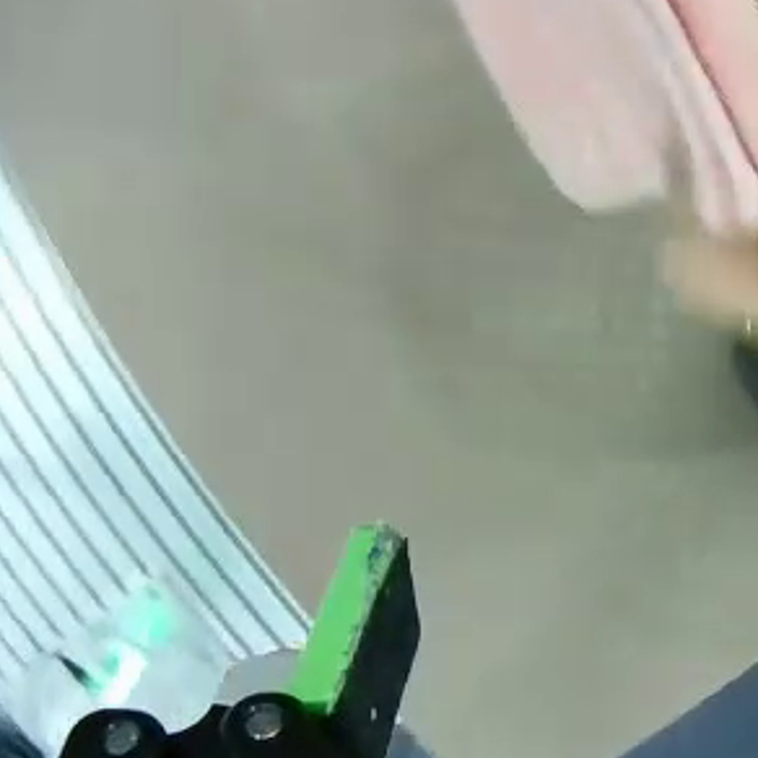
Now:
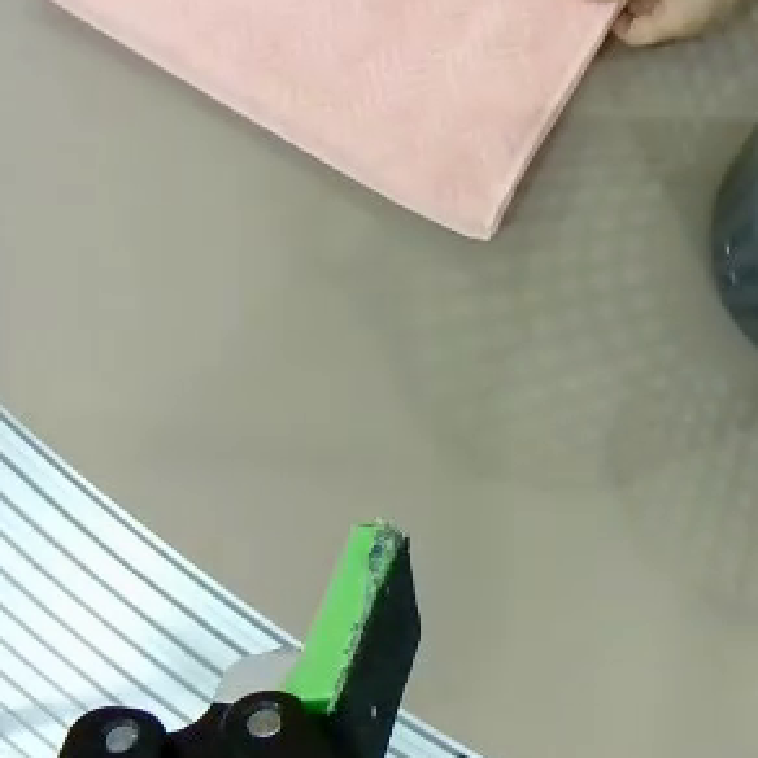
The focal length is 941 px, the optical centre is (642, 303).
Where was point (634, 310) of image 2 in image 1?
[647, 306]
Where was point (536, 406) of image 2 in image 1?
[521, 360]
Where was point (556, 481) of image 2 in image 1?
[512, 436]
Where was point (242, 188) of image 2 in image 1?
[323, 42]
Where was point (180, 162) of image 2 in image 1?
out of view
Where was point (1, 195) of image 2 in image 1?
out of view
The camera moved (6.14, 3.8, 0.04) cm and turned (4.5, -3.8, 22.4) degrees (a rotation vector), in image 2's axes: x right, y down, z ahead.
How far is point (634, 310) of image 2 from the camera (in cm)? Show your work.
In image 1: (647, 306)
Lens distortion: small
Without the rotation = (647, 306) rotated by (-4.5, 3.8, -22.4) degrees = (723, 364)
Parallax in x = 723 - 634 = 89 px
Pixels from centre = 723 - 642 = 81 px
Depth = (focal length * move right - pixels from centre * move ahead) / parallax = (941 * 6.14 - 81 * 0.04) / 89 = (5777.74 - 3.24) / 89 = 5774.5 / 89 = 64.9 cm
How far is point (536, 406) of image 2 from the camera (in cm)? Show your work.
In image 1: (521, 360)
Lens distortion: small
Without the rotation = (521, 360) rotated by (-4.5, 3.8, -22.4) degrees = (627, 462)
Parallax in x = 627 - 536 = 91 px
Pixels from centre = 627 - 642 = -15 px
Depth = (focal length * move right - pixels from centre * move ahead) / parallax = (941 * 6.14 - (-15) * 0.04) / 91 = (5777.74 - (-0.6)) / 91 = 5778.34 / 91 = 63.5 cm
